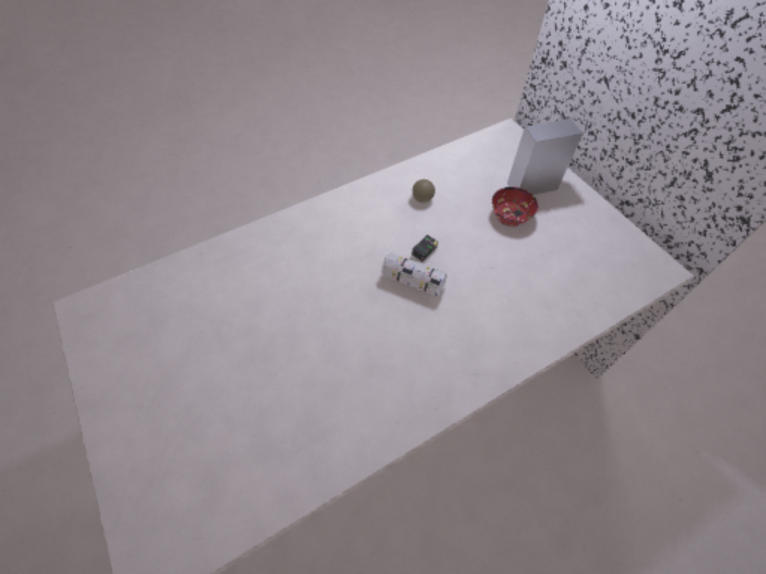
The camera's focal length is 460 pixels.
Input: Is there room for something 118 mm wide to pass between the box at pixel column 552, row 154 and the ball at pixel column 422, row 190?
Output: yep
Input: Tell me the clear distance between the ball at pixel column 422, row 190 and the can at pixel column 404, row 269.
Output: roughly 181 mm
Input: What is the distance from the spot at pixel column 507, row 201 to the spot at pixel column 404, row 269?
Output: roughly 353 mm
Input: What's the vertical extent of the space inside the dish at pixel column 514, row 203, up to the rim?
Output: roughly 37 mm
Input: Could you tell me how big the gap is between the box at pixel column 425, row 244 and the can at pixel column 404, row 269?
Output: roughly 29 mm
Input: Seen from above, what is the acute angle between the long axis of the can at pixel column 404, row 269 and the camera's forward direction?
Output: roughly 66 deg
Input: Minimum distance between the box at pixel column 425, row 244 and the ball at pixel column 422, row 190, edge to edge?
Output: roughly 103 mm
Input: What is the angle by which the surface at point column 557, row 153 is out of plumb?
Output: roughly 0 deg
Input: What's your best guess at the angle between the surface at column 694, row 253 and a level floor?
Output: roughly 90 deg
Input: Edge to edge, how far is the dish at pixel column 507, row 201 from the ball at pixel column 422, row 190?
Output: roughly 135 mm
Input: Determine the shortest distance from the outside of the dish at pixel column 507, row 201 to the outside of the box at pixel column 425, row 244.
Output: roughly 155 mm
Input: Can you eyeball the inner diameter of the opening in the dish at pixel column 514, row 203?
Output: roughly 105 mm
